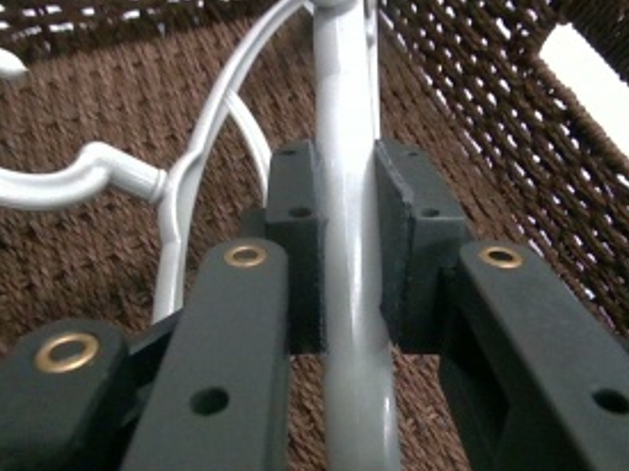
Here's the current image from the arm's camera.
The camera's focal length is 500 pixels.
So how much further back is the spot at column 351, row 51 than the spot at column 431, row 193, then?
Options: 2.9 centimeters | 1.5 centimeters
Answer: 2.9 centimeters
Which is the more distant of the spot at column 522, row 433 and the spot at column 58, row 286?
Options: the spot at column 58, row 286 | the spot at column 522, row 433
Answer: the spot at column 58, row 286
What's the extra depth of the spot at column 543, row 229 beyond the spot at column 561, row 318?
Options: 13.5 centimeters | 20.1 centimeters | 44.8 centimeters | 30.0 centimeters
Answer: 20.1 centimeters
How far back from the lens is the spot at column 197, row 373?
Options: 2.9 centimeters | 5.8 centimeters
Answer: 5.8 centimeters
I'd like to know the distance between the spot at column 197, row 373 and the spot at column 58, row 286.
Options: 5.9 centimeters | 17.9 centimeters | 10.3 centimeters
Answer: 17.9 centimeters
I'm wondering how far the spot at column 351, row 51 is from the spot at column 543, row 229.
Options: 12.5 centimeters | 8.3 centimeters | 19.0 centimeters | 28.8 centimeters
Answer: 19.0 centimeters
